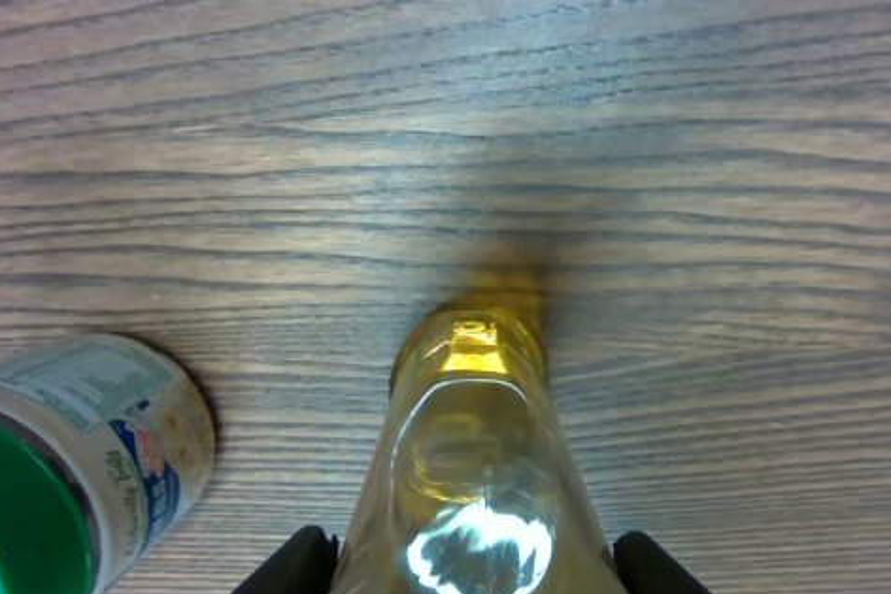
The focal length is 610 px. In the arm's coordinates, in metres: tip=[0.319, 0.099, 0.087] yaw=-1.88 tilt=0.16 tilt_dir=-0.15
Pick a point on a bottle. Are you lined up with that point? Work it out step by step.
Bottle: at (53, 449)
Going straight down, the gripper lands at: (489, 561)
Offset right in the image ≈ -0.098 m
Offset up in the image ≈ -0.002 m
Image right, in the arm's axes = (cos(yaw), sin(yaw)) = (cos(-1.88), sin(-1.88)) = (-0.304, -0.953)
Image up, in the arm's axes = (-sin(yaw), cos(yaw)) = (0.953, -0.304)
Move = offset right × image right + offset up × image up = -0.098 × (-0.304, -0.953) + (-0.002) × (0.953, -0.304) = (0.028, 0.094) m
New position = tip + move = (0.319, 0.099) + (0.028, 0.094) = (0.347, 0.193) m
Distance to move = √(0.028² + 0.094²) = 0.098 m
Lined up (within 0.02 m)? 0.098 ≥ 0.02, so no
